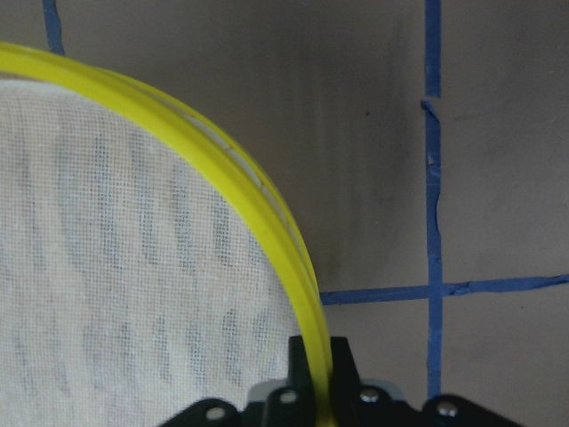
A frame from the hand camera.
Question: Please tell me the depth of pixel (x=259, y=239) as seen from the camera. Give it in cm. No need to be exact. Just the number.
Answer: 12

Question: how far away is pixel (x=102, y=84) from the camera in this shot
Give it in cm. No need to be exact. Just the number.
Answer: 11

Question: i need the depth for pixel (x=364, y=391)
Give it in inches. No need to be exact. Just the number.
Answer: 5

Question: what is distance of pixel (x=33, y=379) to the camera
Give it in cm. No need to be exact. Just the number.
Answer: 17

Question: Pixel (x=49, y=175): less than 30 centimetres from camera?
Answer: Yes.

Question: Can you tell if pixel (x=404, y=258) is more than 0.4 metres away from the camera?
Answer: No.

